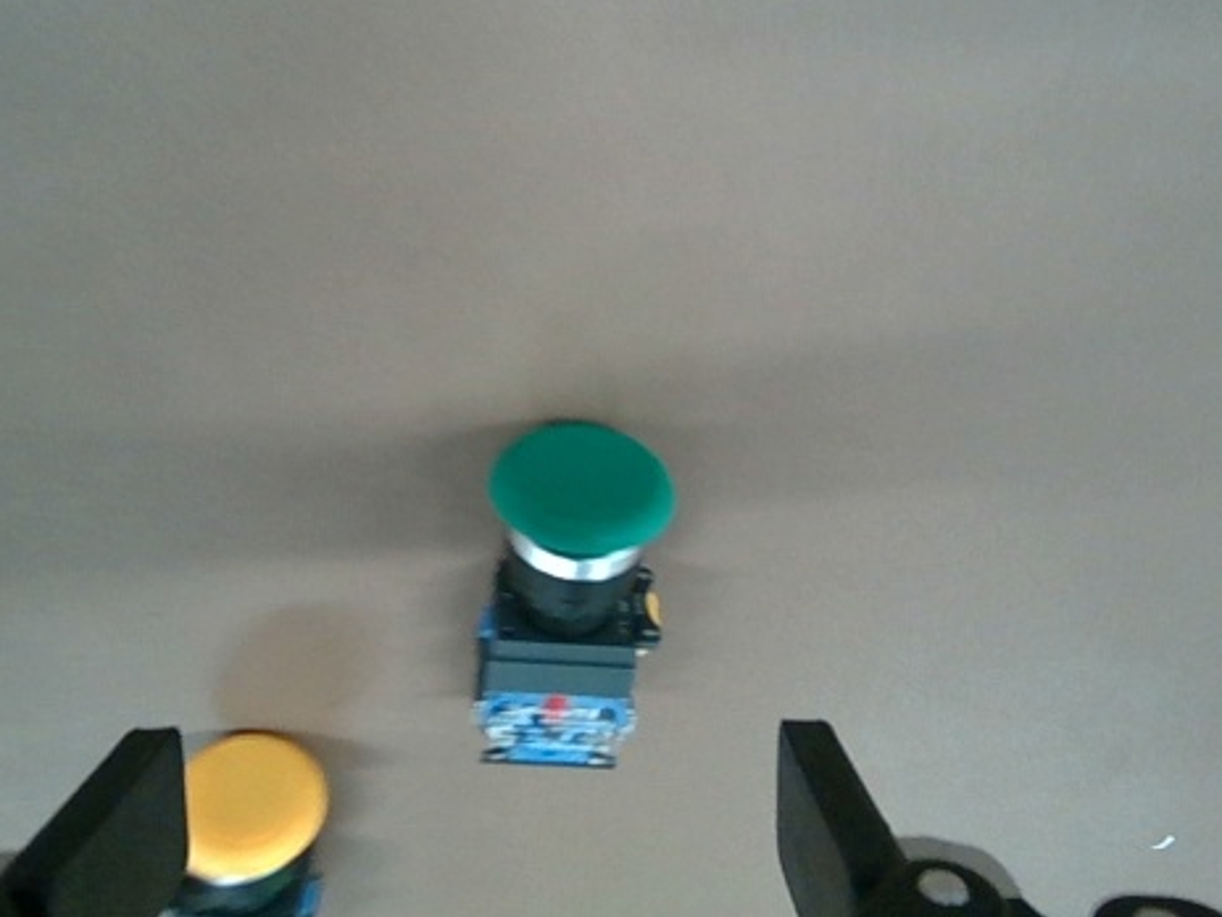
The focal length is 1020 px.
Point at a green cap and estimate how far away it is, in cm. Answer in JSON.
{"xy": [580, 488], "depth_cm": 20.8}
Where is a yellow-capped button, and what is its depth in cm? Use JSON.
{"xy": [259, 797], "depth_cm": 25.4}
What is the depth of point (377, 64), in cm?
18.7
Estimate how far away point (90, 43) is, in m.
0.183
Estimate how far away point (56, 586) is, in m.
0.242
